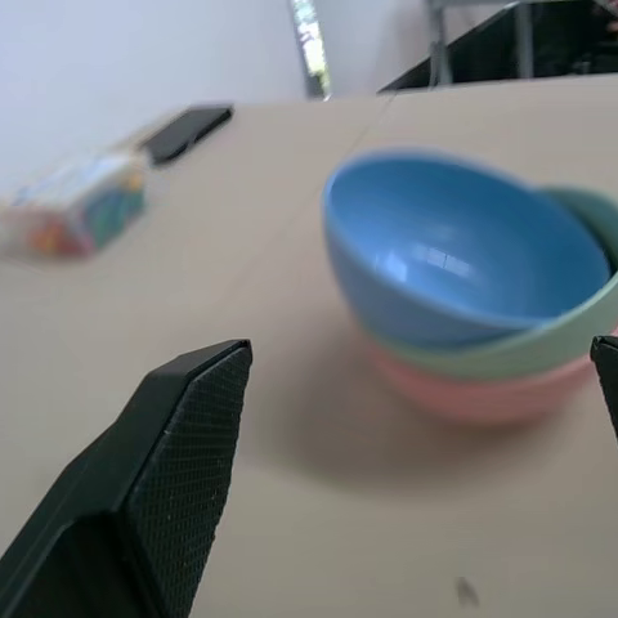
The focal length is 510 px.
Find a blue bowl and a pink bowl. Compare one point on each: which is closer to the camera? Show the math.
Blue bowl: at (451, 256), depth ≈ 29.0 cm
Pink bowl: at (520, 399), depth ≈ 21.7 cm
Comparison: 21.7 < 29.0
Closer to the camera: pink bowl
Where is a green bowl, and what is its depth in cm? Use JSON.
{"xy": [537, 350], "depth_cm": 19.3}
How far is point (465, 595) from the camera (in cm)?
20.0
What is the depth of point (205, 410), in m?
0.078
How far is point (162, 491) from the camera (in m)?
0.063
